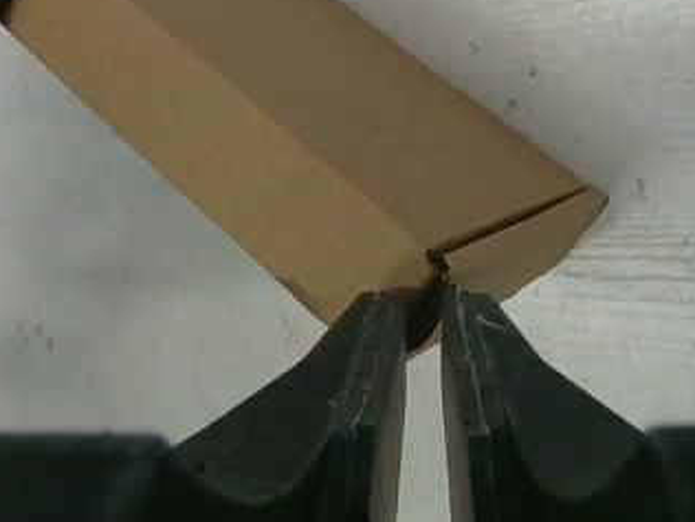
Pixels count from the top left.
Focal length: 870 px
The nearer to the camera, of the point at column 328, row 426 and the point at column 339, row 305, is the point at column 328, row 426.
Out of the point at column 396, row 155 and the point at column 676, row 236, closest to the camera is the point at column 396, row 155.
The camera sees the point at column 665, row 307 at a depth of 20.7 centimetres.
The distance from the camera to the point at column 656, row 487 comes out to 3.4 centimetres.
Looking through the camera, the point at column 194, row 36 is about 17.3 centimetres away.
The 3D distance between the point at column 656, row 487 and the point at column 396, row 155 comes to 14.0 centimetres.
